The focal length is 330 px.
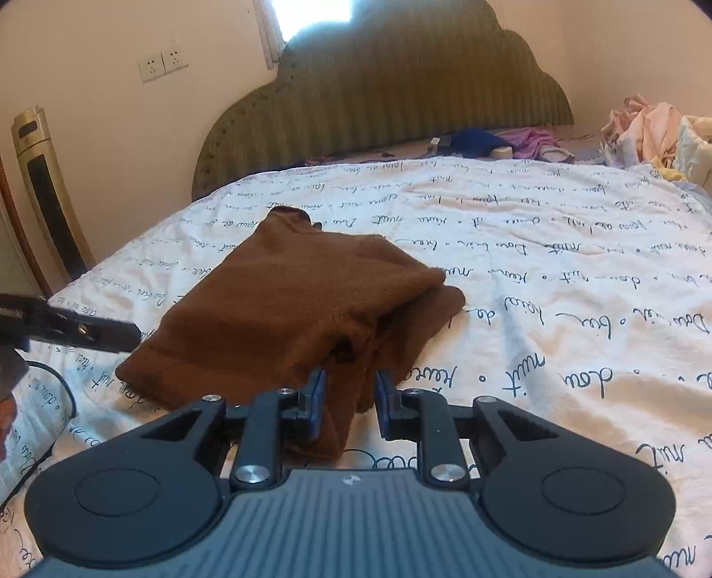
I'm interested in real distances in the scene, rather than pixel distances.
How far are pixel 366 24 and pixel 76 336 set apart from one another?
1297 mm

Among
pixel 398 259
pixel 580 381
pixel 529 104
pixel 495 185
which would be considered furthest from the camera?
pixel 529 104

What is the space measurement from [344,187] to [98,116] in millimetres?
942

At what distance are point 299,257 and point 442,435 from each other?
10.22 inches

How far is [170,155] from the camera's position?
0.915 meters

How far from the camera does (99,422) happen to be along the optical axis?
0.199 m

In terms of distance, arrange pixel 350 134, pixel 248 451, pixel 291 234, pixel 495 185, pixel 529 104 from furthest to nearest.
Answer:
pixel 529 104
pixel 350 134
pixel 495 185
pixel 291 234
pixel 248 451

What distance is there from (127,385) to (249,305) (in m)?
0.133

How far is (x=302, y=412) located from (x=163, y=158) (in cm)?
113.6

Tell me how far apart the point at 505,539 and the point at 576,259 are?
31.8 cm

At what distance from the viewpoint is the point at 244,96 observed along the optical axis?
3.035 feet

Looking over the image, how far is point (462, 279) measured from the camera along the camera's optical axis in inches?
11.10

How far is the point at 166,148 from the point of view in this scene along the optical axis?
2.948 ft

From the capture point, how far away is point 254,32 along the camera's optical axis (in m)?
0.842

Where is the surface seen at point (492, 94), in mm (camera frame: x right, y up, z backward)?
(659, 953, -1246)

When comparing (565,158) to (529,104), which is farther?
(529,104)

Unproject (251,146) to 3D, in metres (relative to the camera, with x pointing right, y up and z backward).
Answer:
(-0.333, 0.504, -0.992)

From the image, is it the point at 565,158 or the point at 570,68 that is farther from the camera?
the point at 570,68

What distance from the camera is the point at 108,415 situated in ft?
0.674

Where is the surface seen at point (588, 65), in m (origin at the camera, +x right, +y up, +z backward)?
(1.428, 1.409, -1.238)

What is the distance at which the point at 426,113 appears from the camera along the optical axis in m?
1.173

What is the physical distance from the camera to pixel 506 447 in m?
0.061

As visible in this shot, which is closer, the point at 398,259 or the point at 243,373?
the point at 243,373
